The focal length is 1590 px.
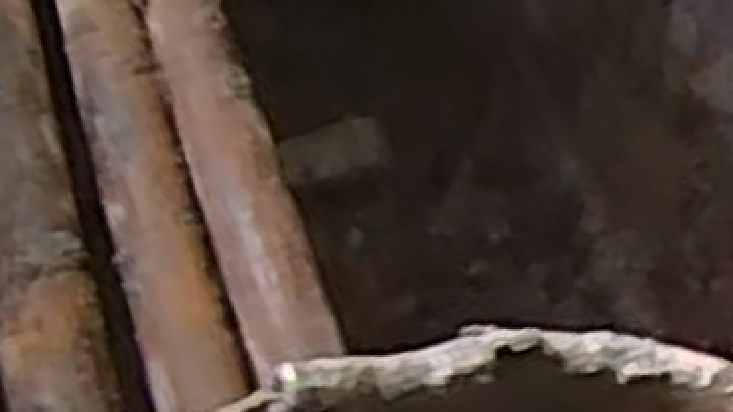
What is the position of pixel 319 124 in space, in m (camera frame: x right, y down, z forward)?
(-0.080, -0.140, 2.741)

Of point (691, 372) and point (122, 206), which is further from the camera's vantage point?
point (122, 206)

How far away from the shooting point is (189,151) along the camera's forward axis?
95.3 centimetres

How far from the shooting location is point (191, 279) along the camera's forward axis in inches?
34.94

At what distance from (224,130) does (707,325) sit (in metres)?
1.835

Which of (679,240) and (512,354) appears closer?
(512,354)

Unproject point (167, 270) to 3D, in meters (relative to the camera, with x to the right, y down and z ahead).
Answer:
(-0.111, 0.036, 0.893)

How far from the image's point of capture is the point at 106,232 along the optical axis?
917 millimetres

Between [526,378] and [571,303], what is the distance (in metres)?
2.036

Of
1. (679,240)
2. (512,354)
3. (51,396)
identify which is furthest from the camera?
(679,240)

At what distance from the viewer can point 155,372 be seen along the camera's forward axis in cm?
88.0

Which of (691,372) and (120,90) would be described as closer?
(691,372)

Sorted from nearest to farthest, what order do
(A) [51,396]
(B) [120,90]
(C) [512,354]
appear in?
1. (C) [512,354]
2. (A) [51,396]
3. (B) [120,90]

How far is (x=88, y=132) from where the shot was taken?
96.7 cm

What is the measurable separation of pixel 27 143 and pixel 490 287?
6.476 feet

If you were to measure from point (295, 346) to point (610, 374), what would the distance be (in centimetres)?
34.3

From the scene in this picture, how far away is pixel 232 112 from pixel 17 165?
129 millimetres

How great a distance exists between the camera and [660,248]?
2.639 meters

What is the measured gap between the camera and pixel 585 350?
57.2 centimetres

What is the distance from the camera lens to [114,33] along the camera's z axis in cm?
99.9

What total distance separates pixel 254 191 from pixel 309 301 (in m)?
0.069

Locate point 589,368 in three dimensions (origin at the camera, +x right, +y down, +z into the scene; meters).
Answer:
(0.081, 0.058, 0.572)

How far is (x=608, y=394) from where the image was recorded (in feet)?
1.893
